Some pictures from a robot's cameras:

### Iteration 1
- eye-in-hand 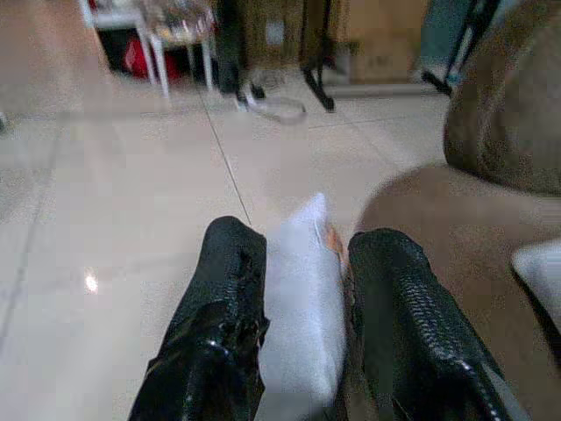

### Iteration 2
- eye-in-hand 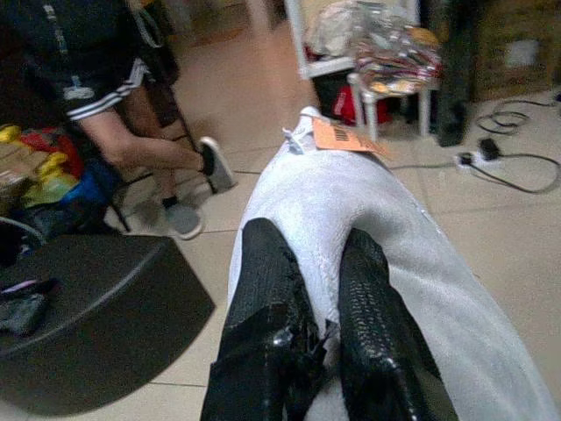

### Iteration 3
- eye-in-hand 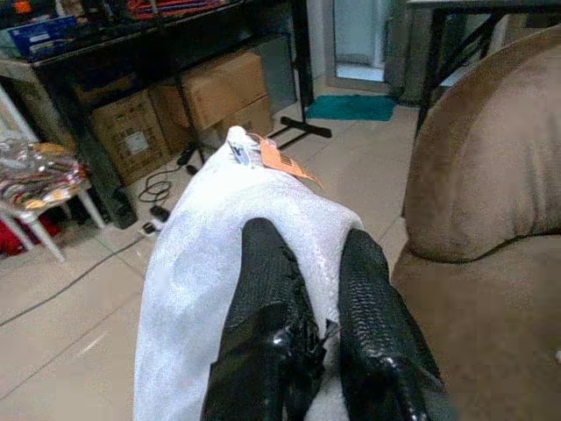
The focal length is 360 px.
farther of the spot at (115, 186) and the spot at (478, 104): the spot at (115, 186)
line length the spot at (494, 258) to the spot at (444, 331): 0.17 meters
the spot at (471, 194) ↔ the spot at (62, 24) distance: 1.52 meters
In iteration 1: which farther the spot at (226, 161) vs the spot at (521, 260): the spot at (226, 161)
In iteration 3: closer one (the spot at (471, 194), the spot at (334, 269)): the spot at (334, 269)
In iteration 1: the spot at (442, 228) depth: 0.41 meters
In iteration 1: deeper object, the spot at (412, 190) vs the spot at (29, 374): the spot at (29, 374)
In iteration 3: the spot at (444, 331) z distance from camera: 0.54 meters
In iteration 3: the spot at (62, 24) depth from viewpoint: 1.34 meters
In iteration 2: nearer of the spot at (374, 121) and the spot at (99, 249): the spot at (99, 249)
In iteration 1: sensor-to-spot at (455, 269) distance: 0.36 meters
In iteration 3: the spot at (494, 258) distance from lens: 0.61 meters
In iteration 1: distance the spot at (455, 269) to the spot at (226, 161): 0.93 meters
